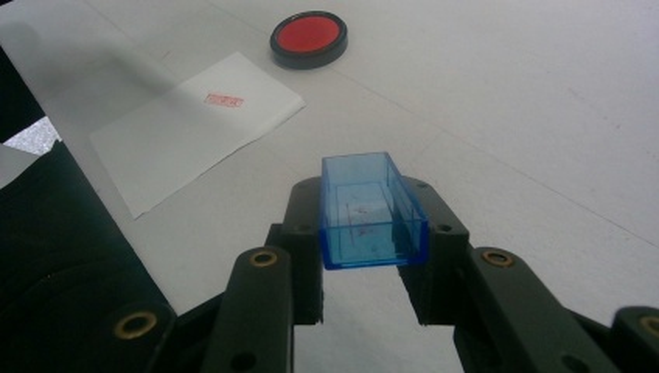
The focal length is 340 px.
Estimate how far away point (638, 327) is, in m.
0.054
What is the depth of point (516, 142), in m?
0.219
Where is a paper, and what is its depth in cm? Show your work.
Location: (182, 132)
Endpoints: (112, 176), (278, 81)
Apparent span = sqrt((278 - 112)**2 + (176 - 81)**2) = 191 px
Real span ~ 14.7 cm
Depth = focal length * real span / apparent span = 340 * 14.7 / 191 = 26.2 cm
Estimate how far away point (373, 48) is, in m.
0.292
